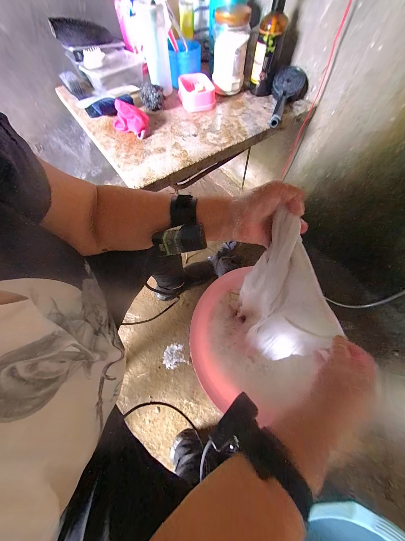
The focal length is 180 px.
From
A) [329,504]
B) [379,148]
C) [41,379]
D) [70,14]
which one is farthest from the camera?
[70,14]

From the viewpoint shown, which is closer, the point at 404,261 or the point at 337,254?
the point at 404,261

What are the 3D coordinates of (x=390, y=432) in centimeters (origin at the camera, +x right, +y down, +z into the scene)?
(59.4, 51.1, 55.7)

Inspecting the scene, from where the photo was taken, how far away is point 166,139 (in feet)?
1.536

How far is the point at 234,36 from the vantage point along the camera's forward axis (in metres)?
0.480

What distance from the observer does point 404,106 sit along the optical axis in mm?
391

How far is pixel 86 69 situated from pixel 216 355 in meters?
0.947

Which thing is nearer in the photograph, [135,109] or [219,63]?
[135,109]

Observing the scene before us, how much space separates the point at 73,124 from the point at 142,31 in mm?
409

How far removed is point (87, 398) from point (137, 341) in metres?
0.545

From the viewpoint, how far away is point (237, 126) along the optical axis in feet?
1.618

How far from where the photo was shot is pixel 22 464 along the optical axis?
0.355 ft

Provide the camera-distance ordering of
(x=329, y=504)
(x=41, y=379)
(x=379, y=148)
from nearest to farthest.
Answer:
(x=41, y=379) < (x=329, y=504) < (x=379, y=148)

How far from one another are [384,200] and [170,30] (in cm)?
79.5

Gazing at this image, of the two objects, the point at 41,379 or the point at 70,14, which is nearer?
the point at 41,379

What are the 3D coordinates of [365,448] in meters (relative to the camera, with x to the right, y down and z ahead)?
(0.502, 0.548, 0.544)

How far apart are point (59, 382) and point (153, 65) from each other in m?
0.956

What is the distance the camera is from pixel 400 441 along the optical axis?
0.553 m

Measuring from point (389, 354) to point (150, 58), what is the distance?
141.7cm

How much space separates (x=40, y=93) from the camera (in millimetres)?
631

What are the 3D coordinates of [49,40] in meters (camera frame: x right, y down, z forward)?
(-0.484, -0.728, 0.559)

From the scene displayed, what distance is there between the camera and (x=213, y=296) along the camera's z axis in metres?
0.627

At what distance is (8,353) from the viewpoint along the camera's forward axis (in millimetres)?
117
